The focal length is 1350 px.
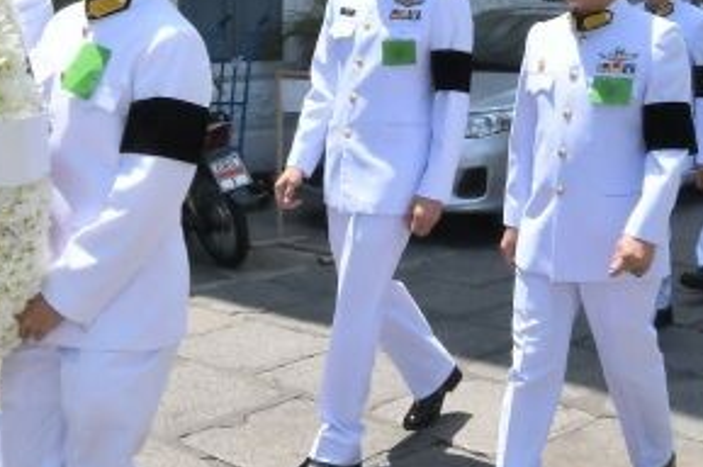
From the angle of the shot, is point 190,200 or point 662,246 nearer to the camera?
point 662,246

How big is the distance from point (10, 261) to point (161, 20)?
0.59 meters

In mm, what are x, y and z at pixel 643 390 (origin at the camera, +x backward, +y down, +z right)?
(-4042, 475, 883)

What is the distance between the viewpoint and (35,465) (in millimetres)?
2992

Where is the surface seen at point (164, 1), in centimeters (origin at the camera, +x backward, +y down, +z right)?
(-293, -50, -40)

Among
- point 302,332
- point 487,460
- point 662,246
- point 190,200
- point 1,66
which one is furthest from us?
point 190,200

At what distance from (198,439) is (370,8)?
165cm

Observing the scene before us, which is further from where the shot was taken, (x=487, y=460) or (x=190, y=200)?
(x=190, y=200)

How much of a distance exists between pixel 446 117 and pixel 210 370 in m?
1.85

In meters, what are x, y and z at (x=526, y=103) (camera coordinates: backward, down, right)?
(-4.06, -0.39, 0.53)

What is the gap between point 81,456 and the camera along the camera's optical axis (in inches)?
113

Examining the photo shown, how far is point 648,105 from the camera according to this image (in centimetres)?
382

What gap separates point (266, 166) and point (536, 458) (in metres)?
7.04

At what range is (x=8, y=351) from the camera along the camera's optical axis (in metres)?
2.90

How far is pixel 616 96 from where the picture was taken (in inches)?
150

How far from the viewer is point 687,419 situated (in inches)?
202

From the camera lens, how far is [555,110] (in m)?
3.94

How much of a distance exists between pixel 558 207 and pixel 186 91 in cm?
143

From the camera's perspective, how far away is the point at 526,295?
12.8 feet

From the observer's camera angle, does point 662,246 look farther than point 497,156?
No

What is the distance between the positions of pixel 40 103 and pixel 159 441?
228 cm

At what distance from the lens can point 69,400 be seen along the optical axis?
2.85m

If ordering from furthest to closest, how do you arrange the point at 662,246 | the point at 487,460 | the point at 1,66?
1. the point at 487,460
2. the point at 662,246
3. the point at 1,66
